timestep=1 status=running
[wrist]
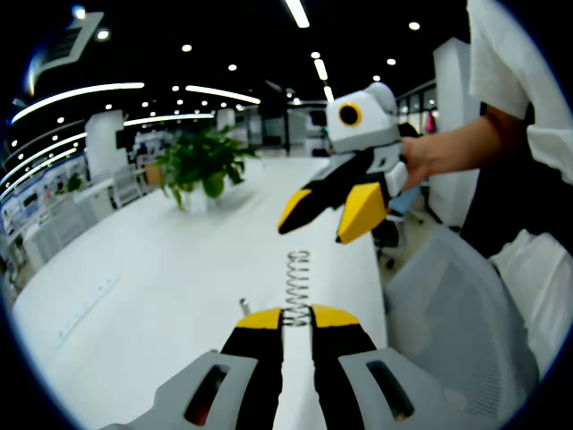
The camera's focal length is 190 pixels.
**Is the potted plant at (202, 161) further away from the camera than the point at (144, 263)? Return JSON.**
{"answer": true}

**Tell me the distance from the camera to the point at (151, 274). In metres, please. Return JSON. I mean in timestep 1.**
{"answer_m": 0.339}

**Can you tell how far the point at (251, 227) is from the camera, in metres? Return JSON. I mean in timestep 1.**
{"answer_m": 0.537}

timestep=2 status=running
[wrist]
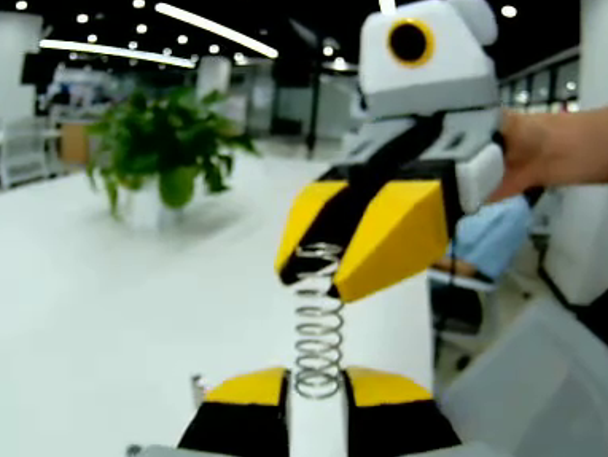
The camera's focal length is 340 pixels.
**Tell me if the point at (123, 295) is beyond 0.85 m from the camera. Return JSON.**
{"answer": false}

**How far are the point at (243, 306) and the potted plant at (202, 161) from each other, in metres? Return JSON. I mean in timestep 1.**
{"answer_m": 0.474}

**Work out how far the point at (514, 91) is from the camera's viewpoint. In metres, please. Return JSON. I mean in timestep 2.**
{"answer_m": 4.548}

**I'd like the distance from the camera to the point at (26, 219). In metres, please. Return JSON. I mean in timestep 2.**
{"answer_m": 0.611}

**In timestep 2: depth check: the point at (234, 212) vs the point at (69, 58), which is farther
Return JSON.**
{"answer": "point at (69, 58)"}

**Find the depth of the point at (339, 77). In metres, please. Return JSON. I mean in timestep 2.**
{"answer_m": 5.403}

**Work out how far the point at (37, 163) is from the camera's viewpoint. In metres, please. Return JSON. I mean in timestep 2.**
{"answer_m": 2.234}

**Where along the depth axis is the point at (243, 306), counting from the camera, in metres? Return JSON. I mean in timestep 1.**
{"answer_m": 0.232}

